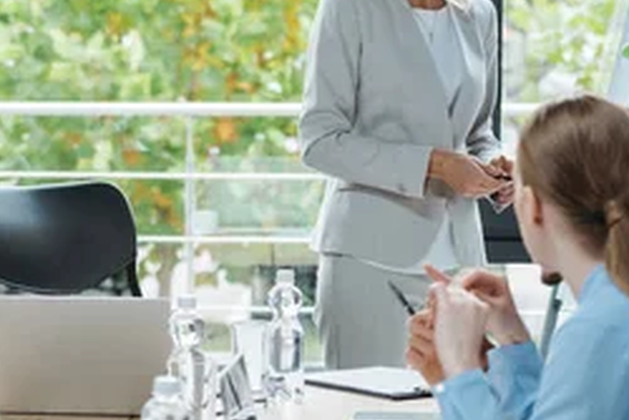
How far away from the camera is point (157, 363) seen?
2927 mm

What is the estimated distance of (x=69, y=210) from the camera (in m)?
4.34

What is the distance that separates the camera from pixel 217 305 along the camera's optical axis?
506cm

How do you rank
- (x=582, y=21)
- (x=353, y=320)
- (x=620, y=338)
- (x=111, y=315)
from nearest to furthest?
(x=620, y=338)
(x=111, y=315)
(x=353, y=320)
(x=582, y=21)

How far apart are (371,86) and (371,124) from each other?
0.08 meters

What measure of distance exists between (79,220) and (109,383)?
143cm

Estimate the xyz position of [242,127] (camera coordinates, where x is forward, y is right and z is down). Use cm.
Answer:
(496, -18, -21)

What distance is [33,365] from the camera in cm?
294

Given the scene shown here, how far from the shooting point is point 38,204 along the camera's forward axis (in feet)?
14.1

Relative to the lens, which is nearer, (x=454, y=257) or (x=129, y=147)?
(x=454, y=257)

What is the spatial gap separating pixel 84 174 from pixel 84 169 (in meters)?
0.01

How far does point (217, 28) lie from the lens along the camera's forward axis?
4.89 meters

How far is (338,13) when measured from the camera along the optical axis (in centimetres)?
403

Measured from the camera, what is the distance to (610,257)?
2.22m

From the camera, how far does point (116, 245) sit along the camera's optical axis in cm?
435

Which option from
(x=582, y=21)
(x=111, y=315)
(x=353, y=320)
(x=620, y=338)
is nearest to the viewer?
(x=620, y=338)

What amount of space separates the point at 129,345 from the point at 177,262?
2.14 metres

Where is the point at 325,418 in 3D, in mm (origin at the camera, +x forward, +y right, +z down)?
(2959, 16, 313)

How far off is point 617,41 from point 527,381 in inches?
80.3

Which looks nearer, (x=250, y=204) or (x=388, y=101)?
(x=388, y=101)

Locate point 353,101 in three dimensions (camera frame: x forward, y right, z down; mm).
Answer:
(4056, 80, -223)

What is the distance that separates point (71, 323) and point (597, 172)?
3.21 ft

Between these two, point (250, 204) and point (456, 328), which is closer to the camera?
point (456, 328)
